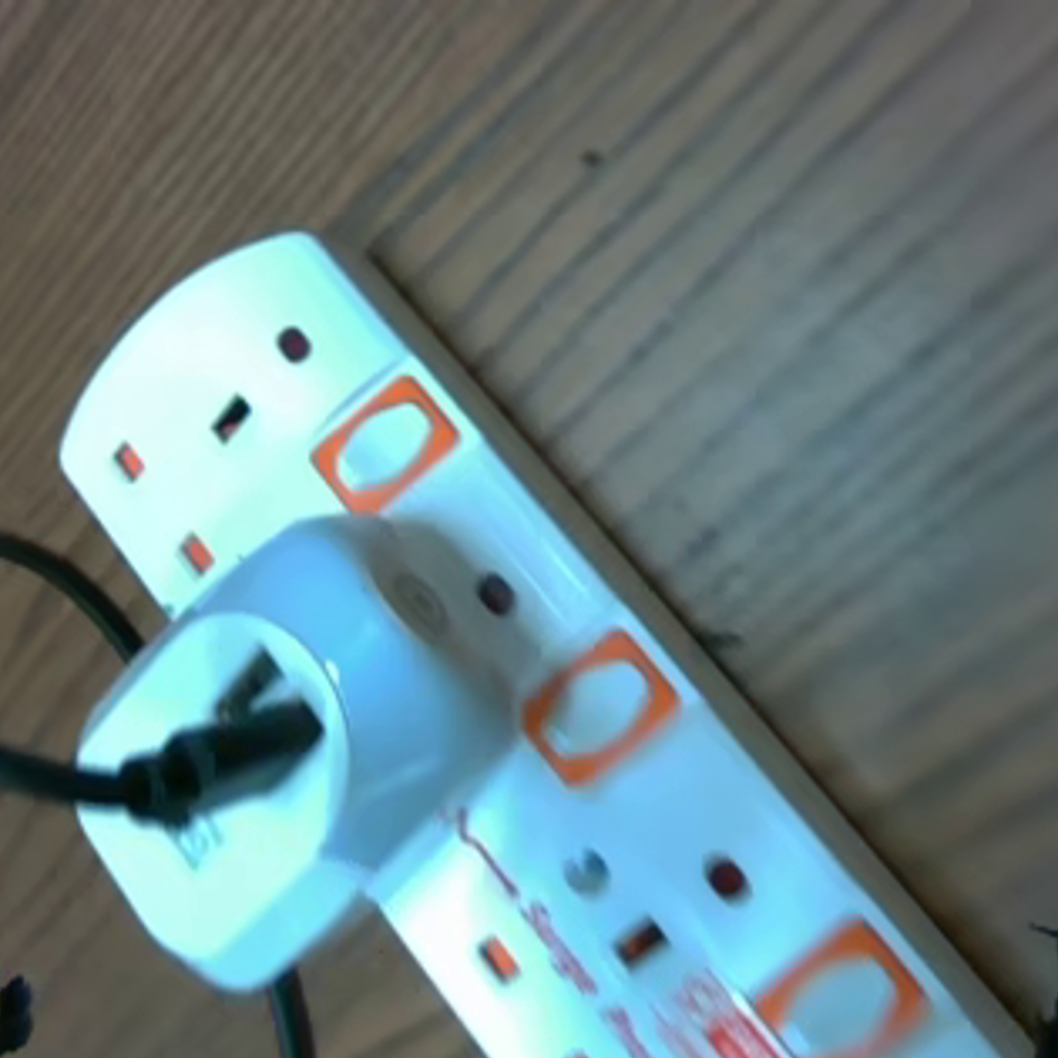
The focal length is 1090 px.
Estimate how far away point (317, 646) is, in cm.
14.2
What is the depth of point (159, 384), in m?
0.191
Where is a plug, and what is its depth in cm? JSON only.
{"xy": [320, 639], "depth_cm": 14.2}
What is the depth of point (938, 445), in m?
0.165
